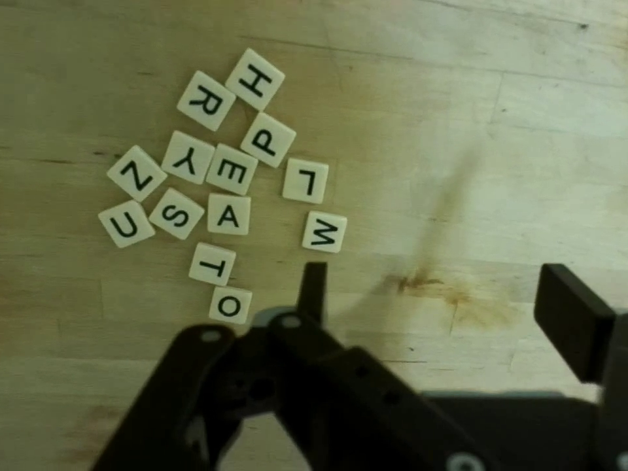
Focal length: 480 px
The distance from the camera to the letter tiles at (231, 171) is 21.7 cm.
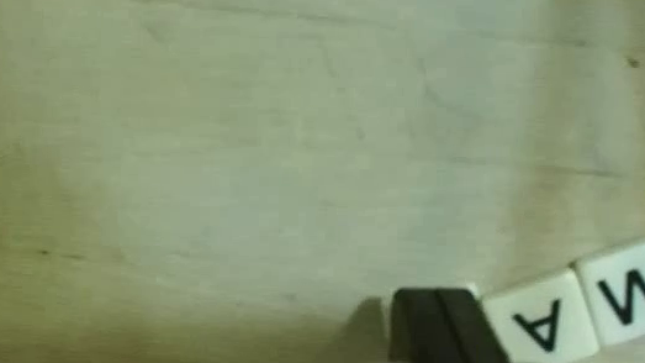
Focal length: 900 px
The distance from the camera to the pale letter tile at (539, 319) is 18.3 cm.
